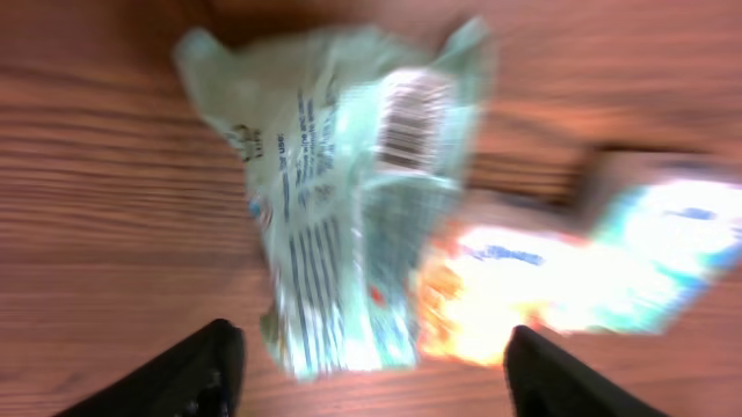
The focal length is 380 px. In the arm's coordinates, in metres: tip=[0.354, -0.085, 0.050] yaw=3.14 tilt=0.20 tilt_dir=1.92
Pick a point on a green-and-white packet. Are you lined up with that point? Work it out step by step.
Green-and-white packet: pixel (341, 109)
Spot straight below the gripper: (364, 280)
Gap right in the picture ~ -0.005 m
Gap up in the picture ~ 0.049 m
Picture right, in the arm's axes = (cos(yaw), sin(yaw)) = (cos(3.14), sin(3.14)) = (-1.000, 0.002)
Picture up, in the arm's axes = (-sin(yaw), cos(yaw)) = (-0.002, -1.000)
Move = gap right * picture right + gap up * picture up = -0.005 * (-1.000, 0.002) + 0.049 * (-0.002, -1.000) = (0.005, -0.049) m
Goal = tip + move = (0.354, -0.085) + (0.005, -0.049) = (0.359, -0.134) m
Length of the move = sqrt(0.005**2 + (-0.049)**2) = 0.049 m
Lined up (within 0.02 m)? 0.049 >= 0.02, so no
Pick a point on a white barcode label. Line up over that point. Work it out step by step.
White barcode label: pixel (419, 88)
Spot straight below the gripper: (364, 280)
Gap right in the picture ~ 0.014 m
Gap up in the picture ~ 0.054 m
Picture right, in the arm's axes = (cos(yaw), sin(yaw)) = (cos(3.14), sin(3.14)) = (-1.000, 0.002)
Picture up, in the arm's axes = (-sin(yaw), cos(yaw)) = (-0.002, -1.000)
Move = gap right * picture right + gap up * picture up = 0.014 * (-1.000, 0.002) + 0.054 * (-0.002, -1.000) = (-0.014, -0.054) m
Goal = tip + move = (0.354, -0.085) + (-0.014, -0.054) = (0.340, -0.139) m
Length of the move = sqrt((-0.014)**2 + (-0.054)**2) = 0.056 m
Lined up already (within 0.02 m)? 0.056 >= 0.02, so no
